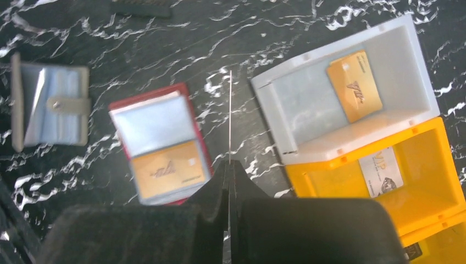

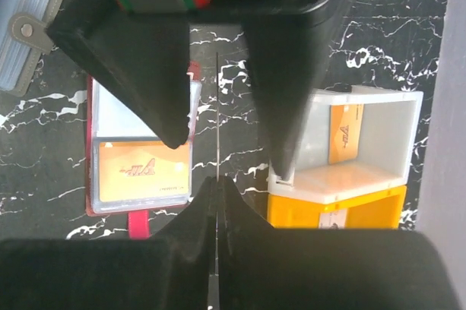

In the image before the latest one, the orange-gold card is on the right.
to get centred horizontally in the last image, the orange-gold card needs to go right.
